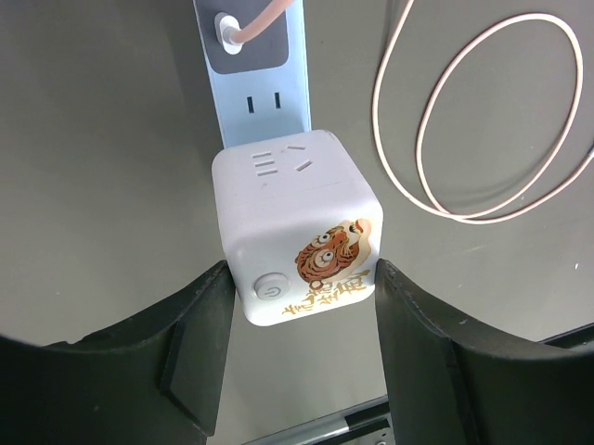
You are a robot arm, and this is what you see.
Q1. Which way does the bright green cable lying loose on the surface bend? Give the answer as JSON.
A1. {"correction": "The loose cable is not bright green; it is a pale pinkish colour.", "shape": "It curves into a loop."}

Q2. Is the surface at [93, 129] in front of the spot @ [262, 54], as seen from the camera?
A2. No

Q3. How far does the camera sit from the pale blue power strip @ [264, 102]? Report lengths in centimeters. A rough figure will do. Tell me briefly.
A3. That's 17 centimeters.

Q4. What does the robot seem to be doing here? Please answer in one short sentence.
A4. It seems to be plugging a white adapter into a power strip or pulling it out.

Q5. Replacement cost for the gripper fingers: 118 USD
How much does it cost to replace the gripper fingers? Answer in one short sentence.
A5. Replacing the gripper fingers costs 118 USD.

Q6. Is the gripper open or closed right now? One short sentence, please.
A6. The gripper is closed around an object.

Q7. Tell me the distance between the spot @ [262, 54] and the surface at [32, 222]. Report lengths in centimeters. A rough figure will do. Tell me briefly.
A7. Approximately 16 centimeters.

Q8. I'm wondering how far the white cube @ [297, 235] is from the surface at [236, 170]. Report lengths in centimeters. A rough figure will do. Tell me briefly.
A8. Roughly 4 centimeters in a straight line.

